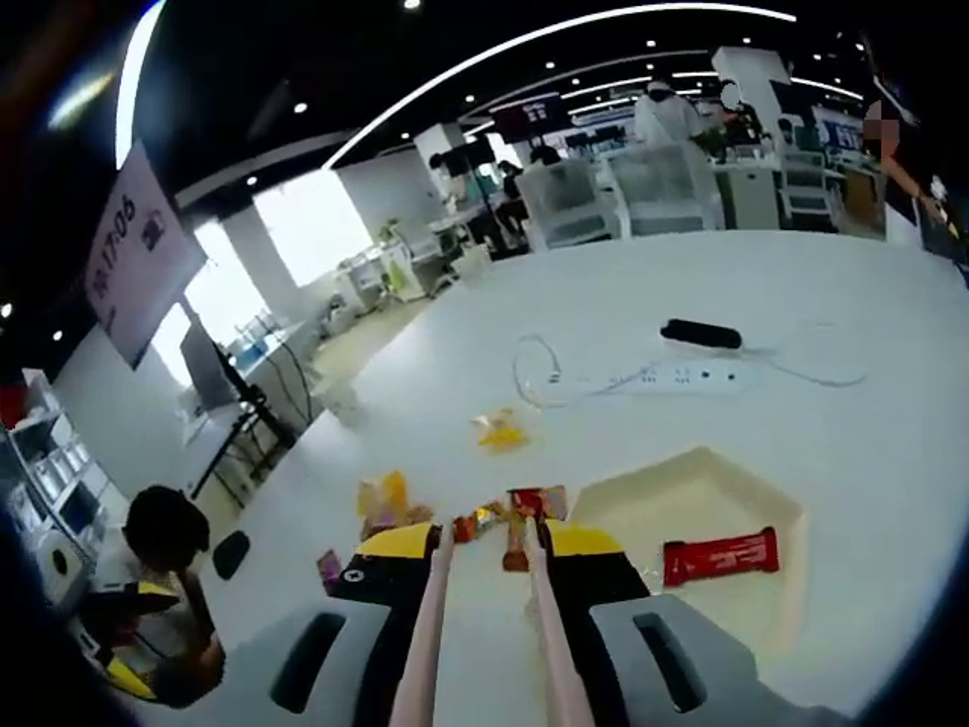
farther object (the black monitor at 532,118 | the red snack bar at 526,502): the black monitor
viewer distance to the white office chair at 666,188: 1156mm
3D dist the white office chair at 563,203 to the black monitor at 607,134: 4842mm
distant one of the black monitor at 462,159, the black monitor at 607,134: the black monitor at 607,134
